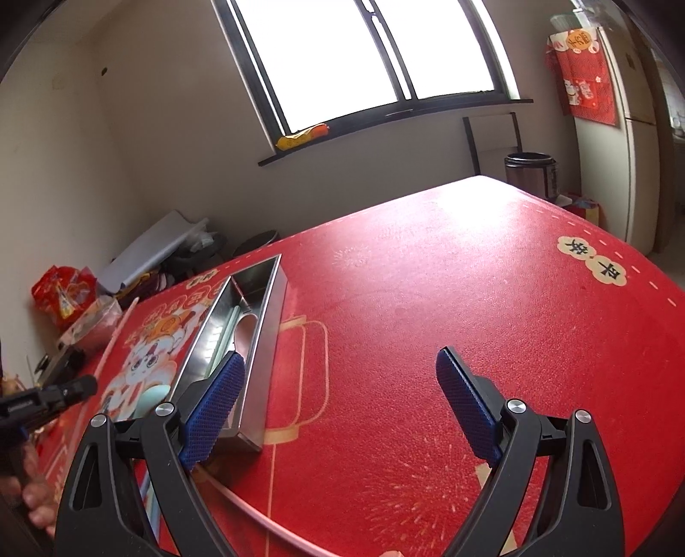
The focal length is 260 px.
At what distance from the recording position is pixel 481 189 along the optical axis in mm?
448

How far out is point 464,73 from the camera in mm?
1024

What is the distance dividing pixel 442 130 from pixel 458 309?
1.230m

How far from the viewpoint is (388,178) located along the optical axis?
3.923 feet

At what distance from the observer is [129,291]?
76.1 centimetres

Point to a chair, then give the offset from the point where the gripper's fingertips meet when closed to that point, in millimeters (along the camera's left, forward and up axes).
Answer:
(492, 137), offset (-827, 942, 819)

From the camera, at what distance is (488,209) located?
1.195ft

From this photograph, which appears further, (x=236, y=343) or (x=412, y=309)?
(x=236, y=343)

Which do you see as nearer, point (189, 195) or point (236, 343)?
point (236, 343)

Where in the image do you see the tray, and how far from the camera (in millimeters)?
(266, 339), 250 millimeters

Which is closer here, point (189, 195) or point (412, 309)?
point (412, 309)

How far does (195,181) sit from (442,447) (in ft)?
4.707

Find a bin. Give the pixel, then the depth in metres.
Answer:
(531, 174), 0.821 metres

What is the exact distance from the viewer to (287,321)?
307mm

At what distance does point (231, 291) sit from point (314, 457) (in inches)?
11.34

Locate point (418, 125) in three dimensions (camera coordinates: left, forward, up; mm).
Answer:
(-393, 1071, 768)

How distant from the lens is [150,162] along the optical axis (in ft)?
3.465

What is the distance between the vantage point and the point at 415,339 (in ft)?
0.702

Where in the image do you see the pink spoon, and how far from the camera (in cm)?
(245,332), 27.5 cm

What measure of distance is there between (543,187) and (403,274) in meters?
1.031

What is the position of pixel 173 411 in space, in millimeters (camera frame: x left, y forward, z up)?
(53, 67, -41)

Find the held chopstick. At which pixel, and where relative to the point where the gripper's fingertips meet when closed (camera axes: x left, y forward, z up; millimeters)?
[116, 332], offset (591, 385, -91)

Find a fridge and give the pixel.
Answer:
(617, 142)
